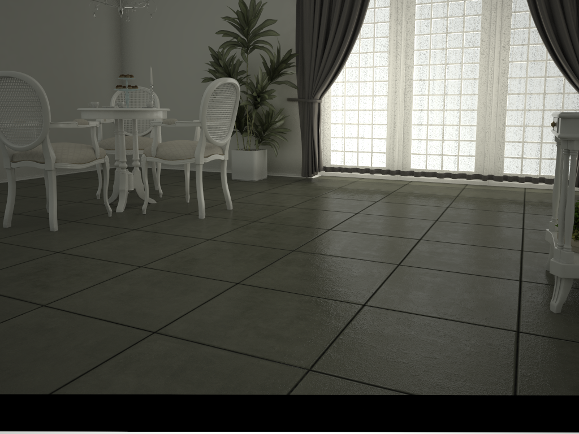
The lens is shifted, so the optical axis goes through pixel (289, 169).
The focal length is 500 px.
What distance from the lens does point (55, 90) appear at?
6243mm

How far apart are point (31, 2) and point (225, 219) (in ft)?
13.4

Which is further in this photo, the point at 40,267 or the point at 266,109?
the point at 266,109

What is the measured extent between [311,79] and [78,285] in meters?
3.92

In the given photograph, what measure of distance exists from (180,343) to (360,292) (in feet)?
2.81

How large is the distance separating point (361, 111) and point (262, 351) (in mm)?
4366

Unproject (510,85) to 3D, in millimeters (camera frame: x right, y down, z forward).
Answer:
(2203, -847, 4981)

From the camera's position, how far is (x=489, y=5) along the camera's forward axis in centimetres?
504

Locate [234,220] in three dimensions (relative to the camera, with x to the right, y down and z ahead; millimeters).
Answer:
(-405, 377, 3705)

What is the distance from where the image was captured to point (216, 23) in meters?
6.47

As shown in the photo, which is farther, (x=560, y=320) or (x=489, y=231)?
(x=489, y=231)

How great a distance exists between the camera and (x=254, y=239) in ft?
10.4

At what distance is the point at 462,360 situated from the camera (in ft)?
5.32

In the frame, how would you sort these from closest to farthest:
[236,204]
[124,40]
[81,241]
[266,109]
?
[81,241] → [236,204] → [266,109] → [124,40]

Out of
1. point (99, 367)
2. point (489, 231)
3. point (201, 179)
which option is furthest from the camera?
point (201, 179)

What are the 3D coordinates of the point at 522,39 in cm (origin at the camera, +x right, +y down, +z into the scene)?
(229, -128, 490)

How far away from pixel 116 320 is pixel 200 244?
44.3 inches

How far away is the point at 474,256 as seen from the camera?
9.16ft

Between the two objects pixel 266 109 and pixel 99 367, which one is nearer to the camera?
pixel 99 367

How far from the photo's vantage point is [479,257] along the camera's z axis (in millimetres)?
2769

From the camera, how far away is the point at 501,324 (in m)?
1.90

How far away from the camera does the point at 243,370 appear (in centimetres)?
156

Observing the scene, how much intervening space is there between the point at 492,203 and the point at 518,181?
2.76ft
